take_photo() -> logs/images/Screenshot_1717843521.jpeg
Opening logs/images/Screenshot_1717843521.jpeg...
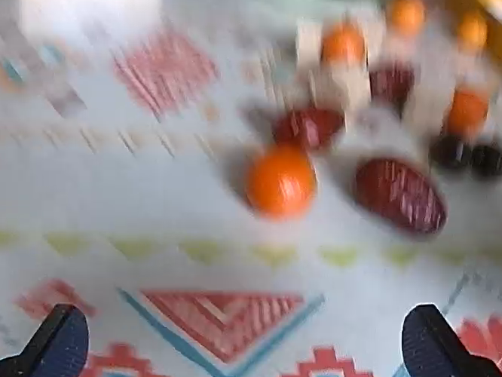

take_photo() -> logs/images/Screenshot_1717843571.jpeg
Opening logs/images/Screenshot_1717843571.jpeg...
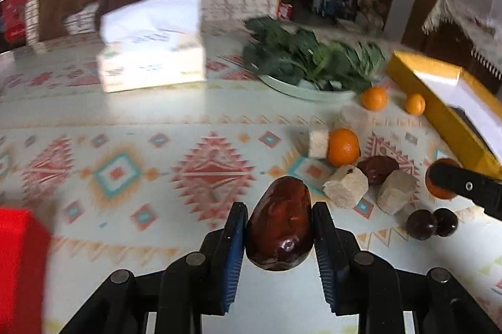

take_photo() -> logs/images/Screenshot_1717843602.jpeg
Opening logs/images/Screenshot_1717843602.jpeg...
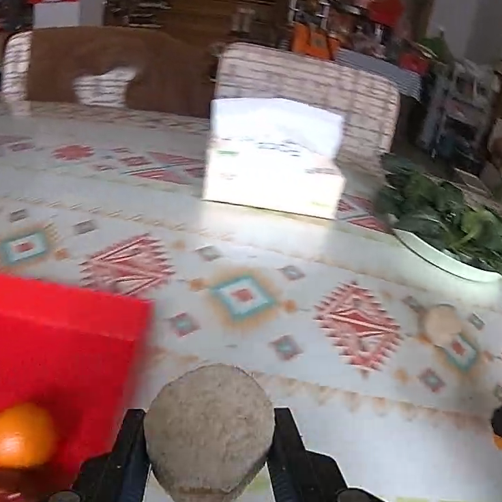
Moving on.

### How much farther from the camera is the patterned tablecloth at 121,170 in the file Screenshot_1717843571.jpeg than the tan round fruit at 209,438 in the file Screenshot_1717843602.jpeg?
93 millimeters

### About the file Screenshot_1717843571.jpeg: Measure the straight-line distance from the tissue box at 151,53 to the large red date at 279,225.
269 millimeters

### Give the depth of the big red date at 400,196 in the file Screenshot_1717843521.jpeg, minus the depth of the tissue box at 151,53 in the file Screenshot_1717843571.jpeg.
-63 millimeters

